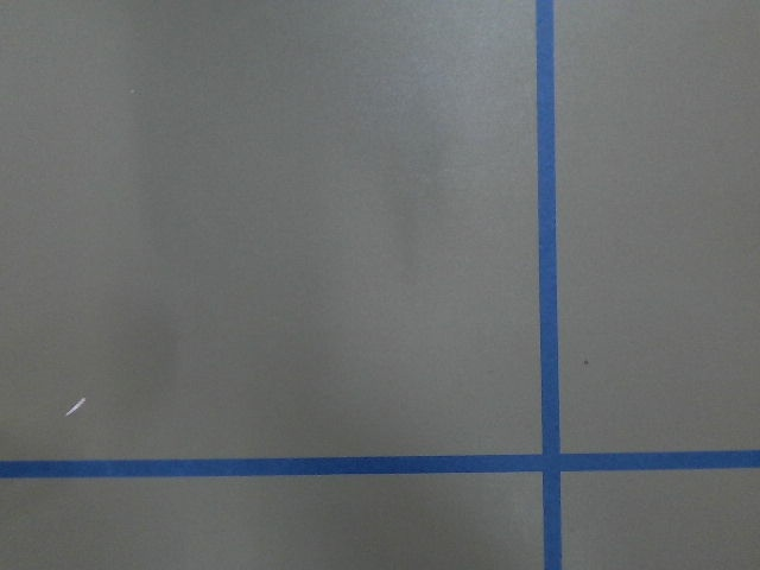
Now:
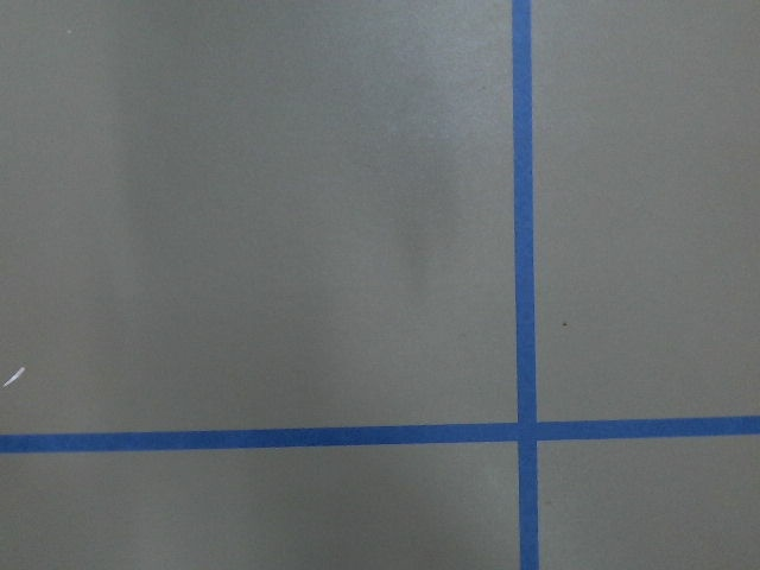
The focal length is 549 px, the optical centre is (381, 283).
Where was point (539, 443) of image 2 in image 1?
[563, 473]
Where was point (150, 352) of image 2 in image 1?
[201, 384]
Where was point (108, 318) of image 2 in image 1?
[164, 353]
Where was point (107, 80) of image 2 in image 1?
[167, 135]
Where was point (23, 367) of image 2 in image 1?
[83, 398]
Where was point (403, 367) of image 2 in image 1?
[435, 401]
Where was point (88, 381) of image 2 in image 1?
[144, 411]
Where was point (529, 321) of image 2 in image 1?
[552, 359]
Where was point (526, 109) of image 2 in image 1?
[550, 164]
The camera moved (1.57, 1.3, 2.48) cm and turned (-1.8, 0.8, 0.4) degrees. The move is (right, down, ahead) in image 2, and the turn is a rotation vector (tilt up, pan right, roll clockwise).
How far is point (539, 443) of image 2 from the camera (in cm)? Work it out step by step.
Match in image 1: (563, 473)
Lens distortion: small
Without the rotation = (563, 473) rotated by (1.8, -0.8, -0.4) degrees = (554, 452)
Disparity in x = 554 − 539 = 15 px
Pixels from centre = 554 − 381 = 173 px
Depth = (focal length × move right − pixels from centre × move ahead) / disparity = (549 × 1.57 − 173 × 2.48) / 15 = (861.93 − 429.04) / 15 = 432.89 / 15 = 28.9 cm
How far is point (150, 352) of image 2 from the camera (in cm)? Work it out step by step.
Match in image 1: (201, 384)
Lens distortion: small
Without the rotation = (201, 384) rotated by (1.8, -0.8, -0.4) degrees = (194, 368)
Disparity in x = 194 − 150 = 44 px
Pixels from centre = 194 − 381 = -187 px
Depth = (focal length × move right − pixels from centre × move ahead) / disparity = (549 × 1.57 − (-187) × 2.48) / 44 = (861.93 − (-463.76)) / 44 = 1325.69 / 44 = 30.1 cm
